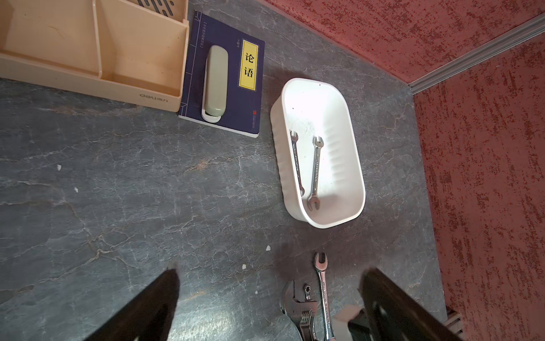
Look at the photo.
the camera and point (155,87) less than 20 centimeters apart? Reply YES or NO.
NO
Is point (279,266) more in the foreground than point (479,280)? Reply YES or NO.
YES
what is distance of point (258,72) to the camera
36.2 centimeters
Find the difference in distance from the camera, point (183,153) versus point (336,320).
9.8 centimeters
